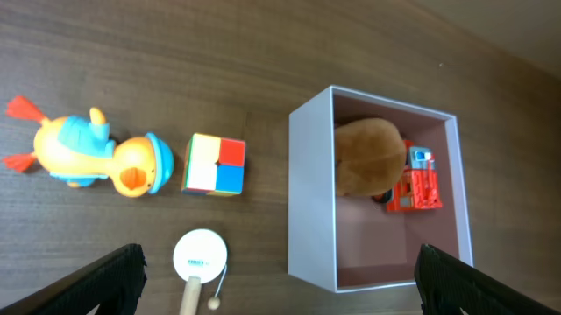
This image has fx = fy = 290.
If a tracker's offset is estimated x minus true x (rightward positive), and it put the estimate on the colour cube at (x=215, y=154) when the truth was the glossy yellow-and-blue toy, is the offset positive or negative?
Positive.
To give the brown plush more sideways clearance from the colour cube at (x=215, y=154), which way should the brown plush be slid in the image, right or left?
Right.
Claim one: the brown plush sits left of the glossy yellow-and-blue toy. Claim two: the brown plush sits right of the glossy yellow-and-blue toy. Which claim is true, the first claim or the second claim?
The second claim.
